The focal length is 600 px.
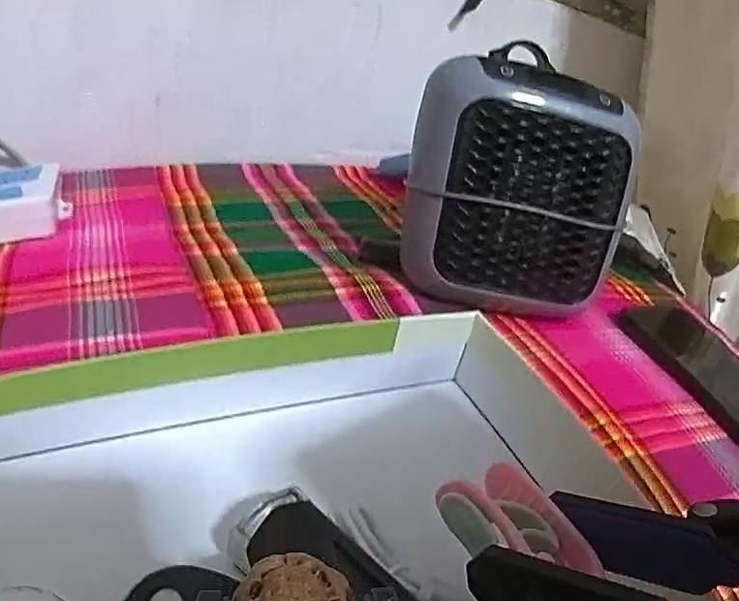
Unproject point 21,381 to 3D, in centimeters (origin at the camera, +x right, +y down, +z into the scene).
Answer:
(-10.8, 2.0, 16.2)

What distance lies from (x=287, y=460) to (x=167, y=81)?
0.35m

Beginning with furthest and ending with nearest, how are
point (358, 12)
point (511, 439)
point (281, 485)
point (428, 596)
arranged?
point (358, 12)
point (511, 439)
point (281, 485)
point (428, 596)

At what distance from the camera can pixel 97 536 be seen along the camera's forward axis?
0.508ft

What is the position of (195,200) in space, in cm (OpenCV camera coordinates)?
(-11.7, -7.3, 39.8)

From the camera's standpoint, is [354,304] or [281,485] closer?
[281,485]

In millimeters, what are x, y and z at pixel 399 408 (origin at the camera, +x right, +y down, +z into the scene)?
(12, 42, 233)

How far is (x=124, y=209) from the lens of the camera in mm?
372

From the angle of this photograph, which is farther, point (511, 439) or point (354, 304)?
point (354, 304)

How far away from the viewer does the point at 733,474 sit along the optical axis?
25.2 cm

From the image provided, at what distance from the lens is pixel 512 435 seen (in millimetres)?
225

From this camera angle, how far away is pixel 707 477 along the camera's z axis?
0.24 meters

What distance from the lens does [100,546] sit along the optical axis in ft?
0.50

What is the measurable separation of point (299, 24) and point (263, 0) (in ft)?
0.12

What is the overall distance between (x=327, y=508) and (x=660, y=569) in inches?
4.16

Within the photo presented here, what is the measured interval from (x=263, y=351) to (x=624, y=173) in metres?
0.21

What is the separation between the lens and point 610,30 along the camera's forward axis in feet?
1.80

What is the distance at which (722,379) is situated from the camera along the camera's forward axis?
31.5cm

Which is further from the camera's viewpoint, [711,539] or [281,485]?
[281,485]

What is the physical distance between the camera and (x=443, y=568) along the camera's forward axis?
0.564 feet

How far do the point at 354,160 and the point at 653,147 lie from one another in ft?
0.89

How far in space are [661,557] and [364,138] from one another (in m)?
0.44

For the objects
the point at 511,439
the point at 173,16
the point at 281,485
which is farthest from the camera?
the point at 173,16
